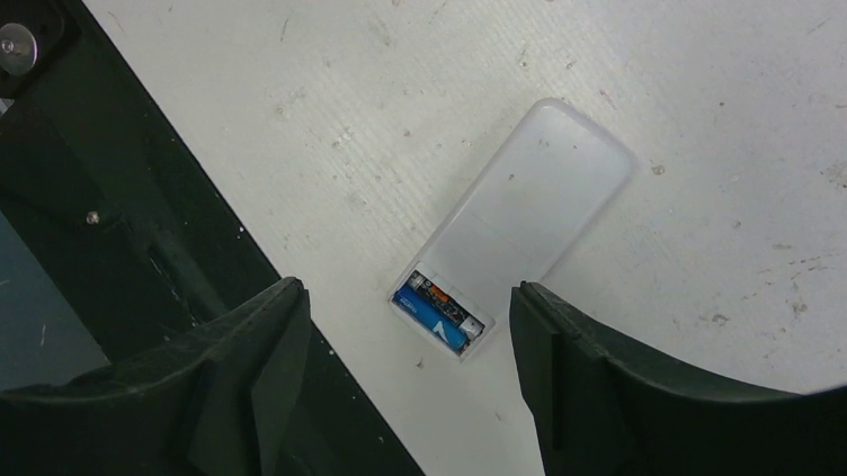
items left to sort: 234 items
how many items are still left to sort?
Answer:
234 items
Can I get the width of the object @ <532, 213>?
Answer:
5 cm
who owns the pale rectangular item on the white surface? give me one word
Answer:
unknown
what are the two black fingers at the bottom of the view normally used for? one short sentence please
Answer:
they're normally used for gripping and picking things up.
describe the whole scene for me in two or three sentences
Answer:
a pale, rounded rectangular item lies at an angle on a scuffed white surface, with blue, dark and orange colours showing at one end. two black gripper fingers reach in from the bottom of the view. a dark strip runs diagonally along the left side.
